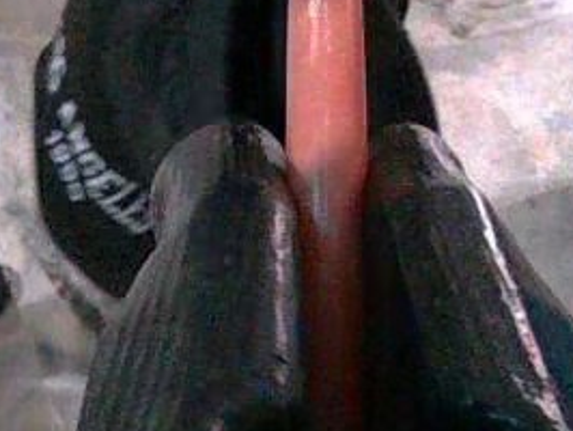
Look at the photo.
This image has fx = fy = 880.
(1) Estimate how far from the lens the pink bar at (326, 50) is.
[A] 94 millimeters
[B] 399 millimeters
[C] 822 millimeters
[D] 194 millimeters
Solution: [A] 94 millimeters
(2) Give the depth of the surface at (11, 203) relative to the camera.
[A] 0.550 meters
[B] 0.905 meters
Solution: [B] 0.905 meters
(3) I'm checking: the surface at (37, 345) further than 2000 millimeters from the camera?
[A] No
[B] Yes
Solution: [A] No
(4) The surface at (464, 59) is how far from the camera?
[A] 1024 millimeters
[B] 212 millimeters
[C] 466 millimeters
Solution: [A] 1024 millimeters
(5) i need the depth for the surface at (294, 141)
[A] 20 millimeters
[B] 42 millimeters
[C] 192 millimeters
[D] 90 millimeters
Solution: [D] 90 millimeters
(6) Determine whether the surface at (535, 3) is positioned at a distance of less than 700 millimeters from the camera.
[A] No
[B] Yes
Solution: [A] No
